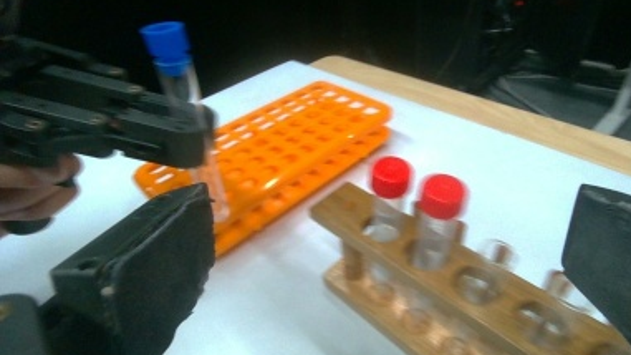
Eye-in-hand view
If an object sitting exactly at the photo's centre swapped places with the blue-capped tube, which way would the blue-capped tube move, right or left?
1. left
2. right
2
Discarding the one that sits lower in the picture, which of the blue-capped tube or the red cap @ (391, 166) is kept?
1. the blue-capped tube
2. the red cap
1
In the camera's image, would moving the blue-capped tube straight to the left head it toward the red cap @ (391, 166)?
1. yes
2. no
2
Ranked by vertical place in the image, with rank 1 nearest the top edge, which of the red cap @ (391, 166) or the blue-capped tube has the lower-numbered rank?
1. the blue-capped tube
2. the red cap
1
